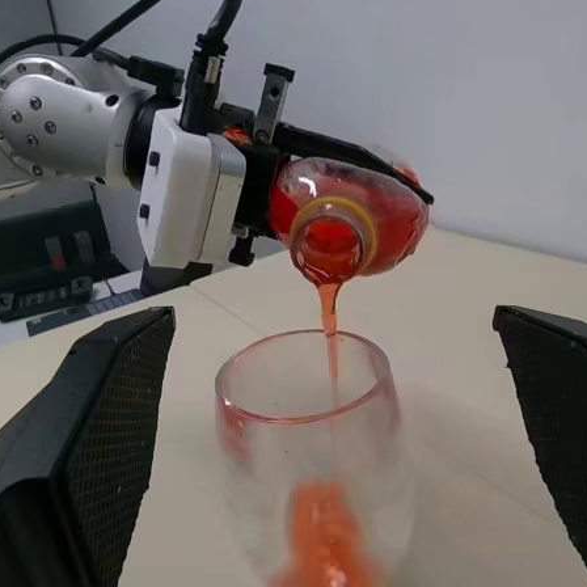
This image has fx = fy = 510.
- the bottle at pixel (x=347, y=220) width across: 4.5 cm.
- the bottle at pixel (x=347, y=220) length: 6.6 cm.
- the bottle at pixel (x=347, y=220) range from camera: 18.8 cm.
